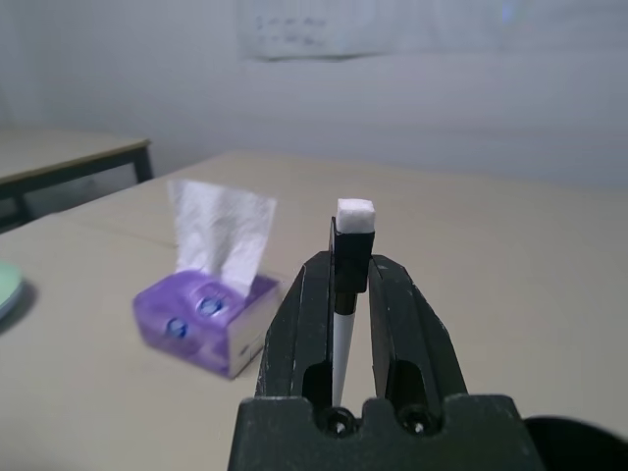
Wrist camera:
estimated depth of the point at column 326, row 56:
132.9 cm
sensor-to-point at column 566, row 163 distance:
112.0 cm
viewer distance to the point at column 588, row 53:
100.9 cm
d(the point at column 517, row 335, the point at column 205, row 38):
155.3 cm
